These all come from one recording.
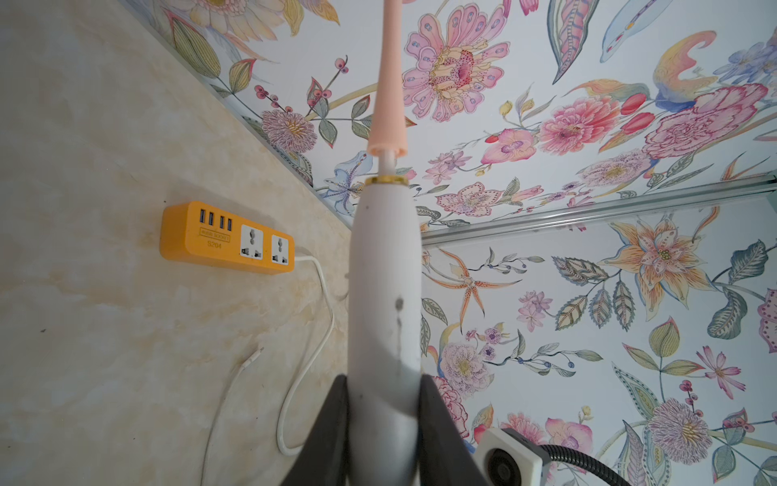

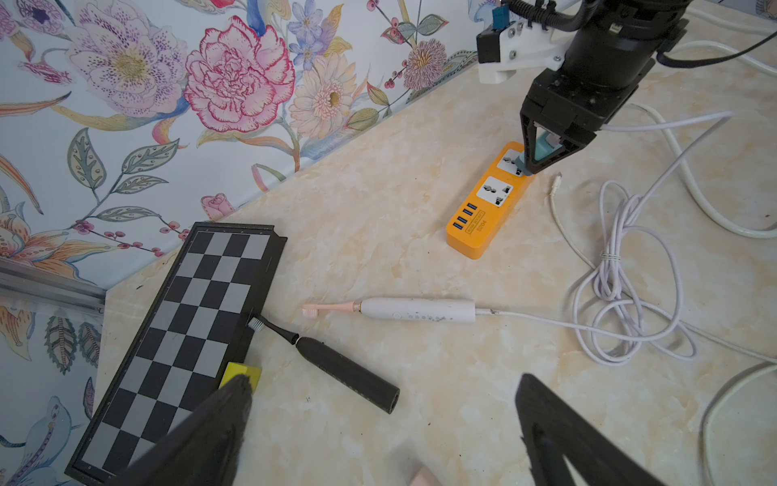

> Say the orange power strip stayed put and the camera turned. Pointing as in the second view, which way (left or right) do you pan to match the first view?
right
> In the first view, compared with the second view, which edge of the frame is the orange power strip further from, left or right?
right
